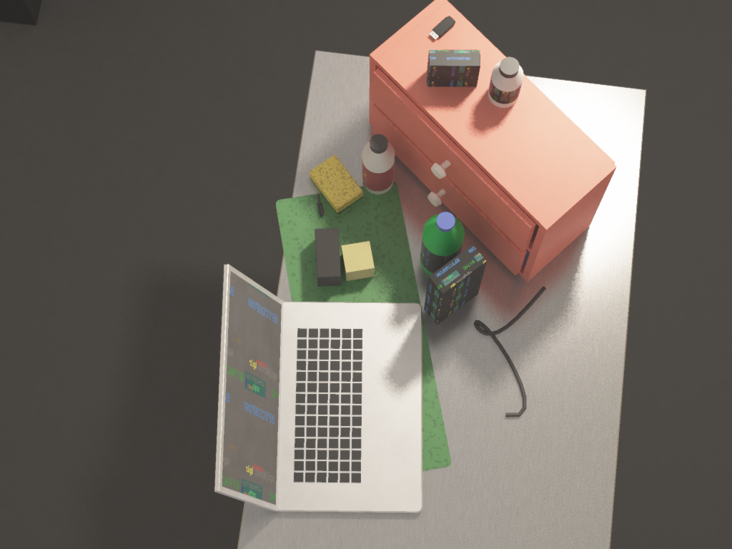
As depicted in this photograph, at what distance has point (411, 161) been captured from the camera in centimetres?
248.0

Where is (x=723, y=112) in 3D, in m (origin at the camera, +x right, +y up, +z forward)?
(0.876, 0.396, 3.493)

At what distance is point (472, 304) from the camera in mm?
2464

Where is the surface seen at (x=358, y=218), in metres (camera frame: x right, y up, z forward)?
(-0.013, 0.099, 2.510)

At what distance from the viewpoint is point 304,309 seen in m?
2.447

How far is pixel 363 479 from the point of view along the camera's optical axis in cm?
236.0

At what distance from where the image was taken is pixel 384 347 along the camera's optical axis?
2.428 metres

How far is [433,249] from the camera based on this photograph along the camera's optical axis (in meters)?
2.349

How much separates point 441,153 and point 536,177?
17.3 cm

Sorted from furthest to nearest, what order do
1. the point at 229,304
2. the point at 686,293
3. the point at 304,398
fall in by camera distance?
the point at 686,293 > the point at 304,398 > the point at 229,304

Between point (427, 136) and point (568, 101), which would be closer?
point (427, 136)

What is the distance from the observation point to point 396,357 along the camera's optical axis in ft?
7.948

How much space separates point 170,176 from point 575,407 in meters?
1.401

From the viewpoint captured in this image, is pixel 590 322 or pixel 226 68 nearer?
pixel 590 322

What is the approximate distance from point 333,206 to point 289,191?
0.946 metres

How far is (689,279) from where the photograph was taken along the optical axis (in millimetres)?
3365

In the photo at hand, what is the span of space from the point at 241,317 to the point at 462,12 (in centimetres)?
154.4
